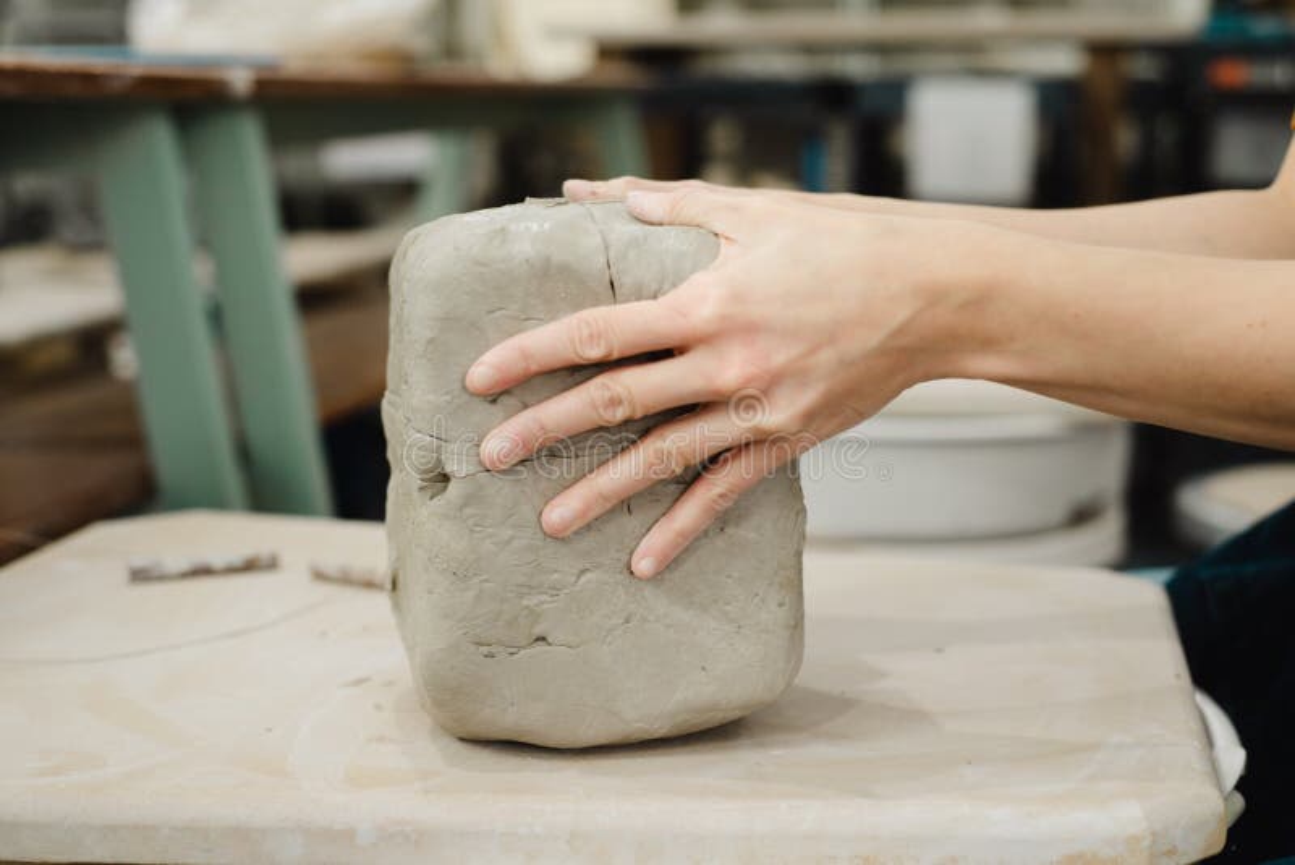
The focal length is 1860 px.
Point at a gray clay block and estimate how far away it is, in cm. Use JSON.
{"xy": [484, 527], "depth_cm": 68.4}
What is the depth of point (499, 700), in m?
0.693
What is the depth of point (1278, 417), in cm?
66.9
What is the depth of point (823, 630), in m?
0.821
